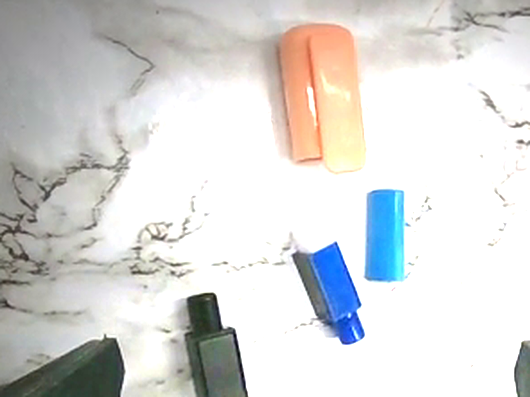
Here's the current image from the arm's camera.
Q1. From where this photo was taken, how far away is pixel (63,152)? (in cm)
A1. 20.1cm

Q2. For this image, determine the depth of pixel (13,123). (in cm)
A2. 19.7cm

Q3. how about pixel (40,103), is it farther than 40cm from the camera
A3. No

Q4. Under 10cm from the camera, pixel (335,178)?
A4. No

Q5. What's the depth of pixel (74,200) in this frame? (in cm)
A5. 20.1cm

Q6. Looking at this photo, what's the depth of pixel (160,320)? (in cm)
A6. 20.7cm

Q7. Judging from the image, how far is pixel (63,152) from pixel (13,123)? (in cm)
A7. 1.4cm

